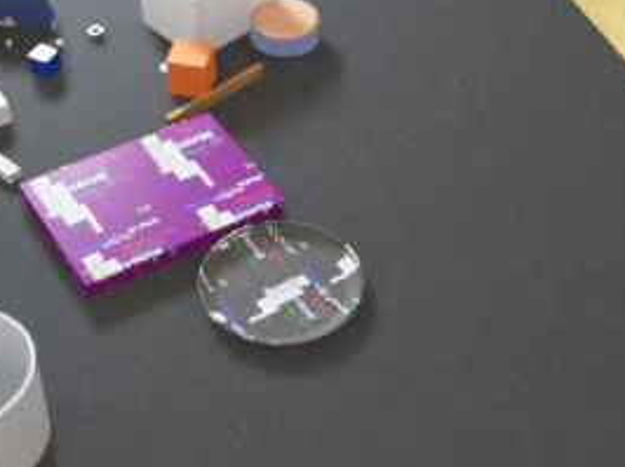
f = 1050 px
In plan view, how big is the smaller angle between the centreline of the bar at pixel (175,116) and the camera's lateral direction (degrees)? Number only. 44
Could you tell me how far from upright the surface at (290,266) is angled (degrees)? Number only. 90
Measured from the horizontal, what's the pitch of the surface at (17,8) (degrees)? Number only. 90
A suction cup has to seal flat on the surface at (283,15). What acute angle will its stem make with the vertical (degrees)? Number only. 0
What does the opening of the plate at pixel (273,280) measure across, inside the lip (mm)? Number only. 160
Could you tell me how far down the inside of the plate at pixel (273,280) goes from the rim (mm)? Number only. 9
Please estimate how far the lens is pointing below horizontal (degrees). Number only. 46
